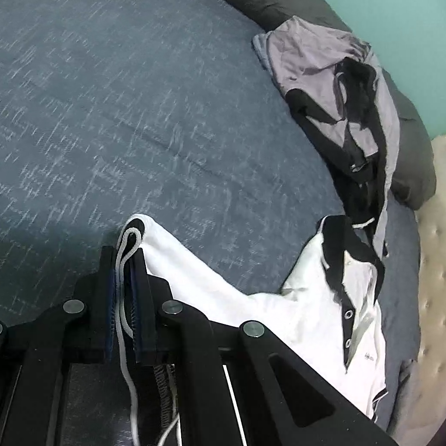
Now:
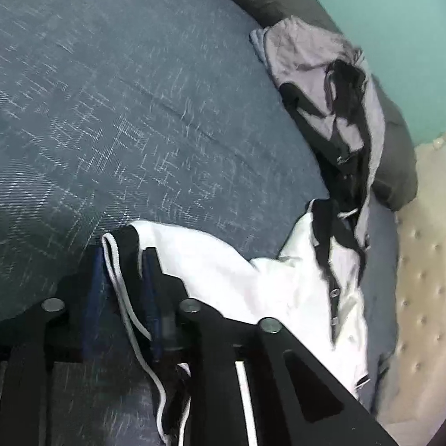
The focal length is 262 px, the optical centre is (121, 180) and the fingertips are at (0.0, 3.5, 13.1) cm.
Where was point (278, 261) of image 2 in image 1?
[280, 295]
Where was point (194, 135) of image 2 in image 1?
[182, 167]
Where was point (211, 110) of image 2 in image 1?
[204, 134]
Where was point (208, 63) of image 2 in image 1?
[203, 80]
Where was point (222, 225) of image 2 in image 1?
[214, 264]
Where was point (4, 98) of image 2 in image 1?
out of view
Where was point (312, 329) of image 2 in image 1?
[320, 356]
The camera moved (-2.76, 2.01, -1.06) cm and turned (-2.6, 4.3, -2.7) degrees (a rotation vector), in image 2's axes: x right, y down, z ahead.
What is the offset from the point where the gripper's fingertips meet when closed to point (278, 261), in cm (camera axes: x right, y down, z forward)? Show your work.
Match in image 1: (280, 295)
Lens distortion: noticeable, but triangulation still works here
With the camera's turn undone = (280, 295) rotated by (2.6, -4.3, 2.7) degrees = (247, 283)
Parallax in x = 247 − 278 = -31 px
Pixels from centre = 247 − 121 = 126 px
Depth = (focal length × move right − pixels from centre × move ahead) ÷ parallax = (262 × (-2.76) − 126 × (-1.06)) ÷ (-31) = (-723.12 − (-133.56)) ÷ (-31) = -589.56 ÷ (-31) = 19.0 cm
Right of the camera ≈ 13.6 cm
Down from the camera ≈ 7.1 cm
Offset = (right, down, depth) − fingertips = (13.6, 7.1, 19.0) − (0.0, 3.5, 13.1) = (13.6, 3.6, 5.9) cm
If I closed now, would that point be between the fingertips? no
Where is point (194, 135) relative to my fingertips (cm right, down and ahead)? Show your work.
Match in image 1: (182, 167)
Lens distortion: small
With the camera's turn undone = (182, 167) rotated by (2.6, -4.3, 2.7) degrees = (163, 158)
Parallax in x = 163 − 194 = -31 px
Pixels from centre = 163 − 121 = 42 px
Depth = (focal length × move right − pixels from centre × move ahead) ÷ parallax = (262 × (-2.76) − 42 × (-1.06)) ÷ (-31) = (-723.12 − (-44.52)) ÷ (-31) = -678.6 ÷ (-31) = 21.9 cm
Right of the camera ≈ 6.3 cm
Down from the camera ≈ -3.9 cm
Offset = (right, down, depth) − fingertips = (6.3, -3.9, 21.9) − (0.0, 3.5, 13.1) = (6.3, -7.4, 8.8) cm
If I closed now, would that point be between the fingertips? no
